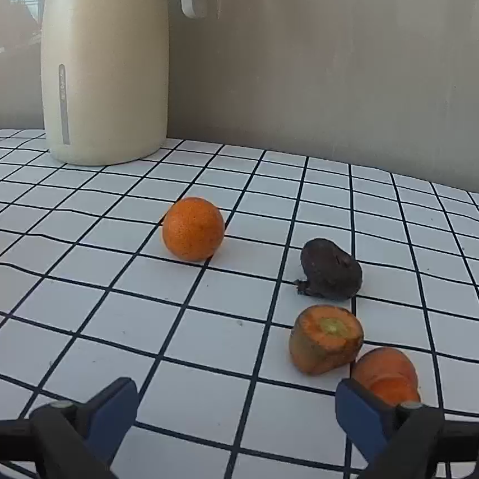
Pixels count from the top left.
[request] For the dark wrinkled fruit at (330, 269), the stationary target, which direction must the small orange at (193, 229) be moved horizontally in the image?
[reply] Right
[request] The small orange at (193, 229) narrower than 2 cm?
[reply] No
